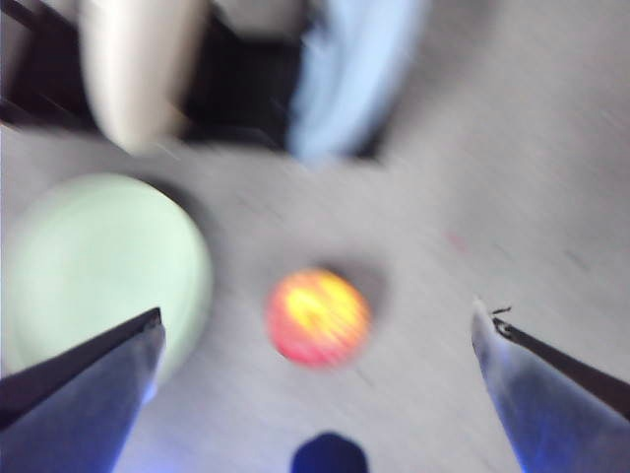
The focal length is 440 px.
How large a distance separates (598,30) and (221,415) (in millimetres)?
449

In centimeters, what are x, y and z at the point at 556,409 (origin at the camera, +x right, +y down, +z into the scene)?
(4.9, 3.7, 9.4)

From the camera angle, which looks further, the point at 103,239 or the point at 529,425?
the point at 103,239

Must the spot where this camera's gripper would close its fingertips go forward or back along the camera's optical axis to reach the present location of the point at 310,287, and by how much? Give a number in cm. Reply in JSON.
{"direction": "forward", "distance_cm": 18.5}

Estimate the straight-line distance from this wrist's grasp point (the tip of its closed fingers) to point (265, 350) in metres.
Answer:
0.255

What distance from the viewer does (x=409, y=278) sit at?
1.188ft

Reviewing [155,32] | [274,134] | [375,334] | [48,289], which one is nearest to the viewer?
[155,32]

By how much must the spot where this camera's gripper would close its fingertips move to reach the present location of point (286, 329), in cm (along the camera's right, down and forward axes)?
(-2.5, 4.1, 17.8)

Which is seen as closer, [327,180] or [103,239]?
[327,180]

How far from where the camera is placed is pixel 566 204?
350mm

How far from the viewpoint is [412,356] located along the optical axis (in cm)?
35.0

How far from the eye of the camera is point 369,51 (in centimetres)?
23.3

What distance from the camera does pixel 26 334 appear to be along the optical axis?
39.9 centimetres

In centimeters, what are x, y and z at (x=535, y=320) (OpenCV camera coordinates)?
(16.2, 6.5, 33.9)

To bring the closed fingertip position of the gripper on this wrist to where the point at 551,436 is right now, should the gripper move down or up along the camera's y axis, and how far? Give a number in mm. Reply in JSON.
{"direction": "down", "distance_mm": 17}

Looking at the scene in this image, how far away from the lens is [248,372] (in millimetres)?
372

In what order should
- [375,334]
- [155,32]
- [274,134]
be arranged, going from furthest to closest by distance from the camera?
[274,134] → [375,334] → [155,32]

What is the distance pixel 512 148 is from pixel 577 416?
12.42 inches

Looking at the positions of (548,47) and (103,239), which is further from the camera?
(103,239)

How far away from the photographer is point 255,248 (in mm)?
393

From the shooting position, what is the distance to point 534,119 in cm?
36.7

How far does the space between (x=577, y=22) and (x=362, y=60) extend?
254mm

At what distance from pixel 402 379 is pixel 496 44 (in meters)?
0.294

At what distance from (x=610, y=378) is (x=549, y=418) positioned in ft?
0.050

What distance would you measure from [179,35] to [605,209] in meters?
0.348

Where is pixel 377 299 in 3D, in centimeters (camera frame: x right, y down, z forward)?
(4.5, 5.3, 36.4)

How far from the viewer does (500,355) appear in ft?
0.376
